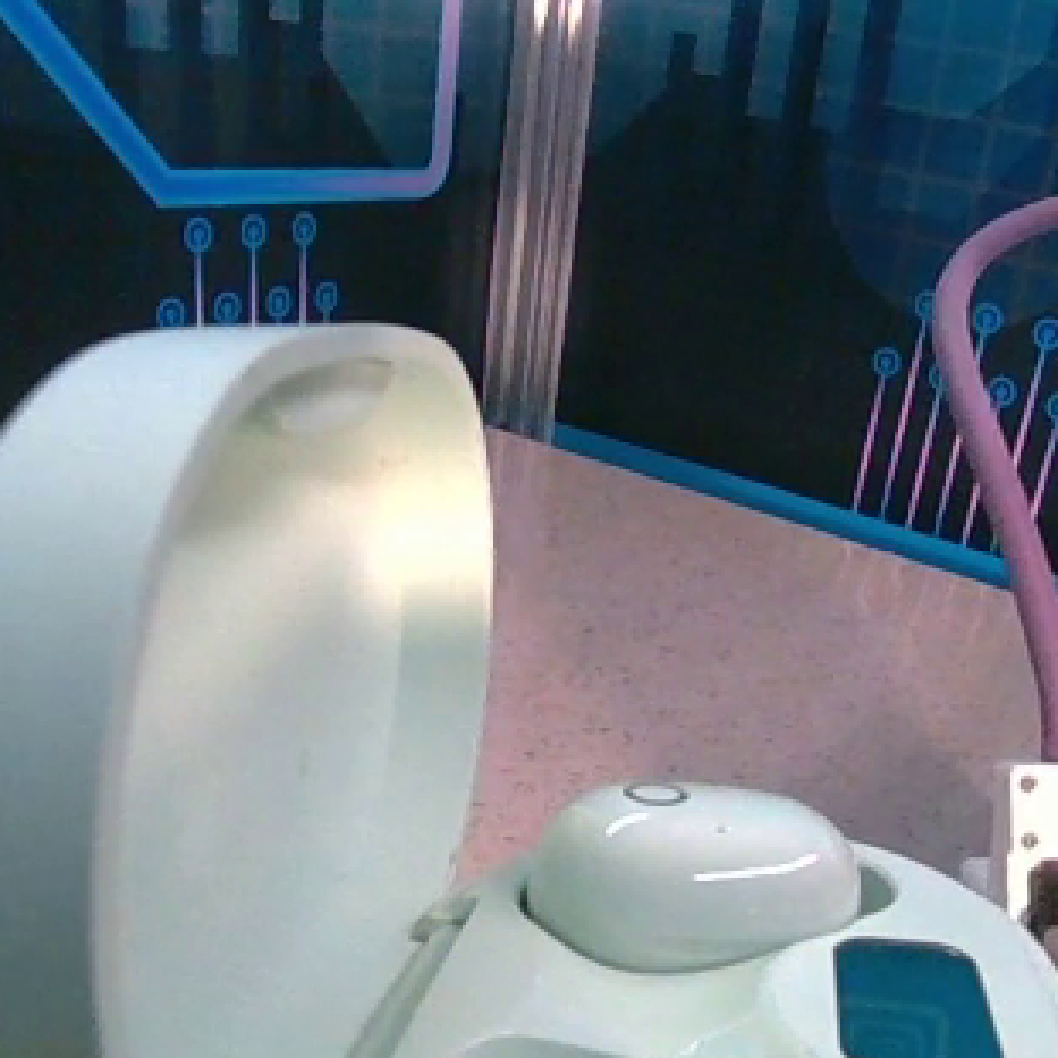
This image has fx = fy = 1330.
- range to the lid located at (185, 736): 63 millimetres
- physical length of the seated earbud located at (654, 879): 21 millimetres
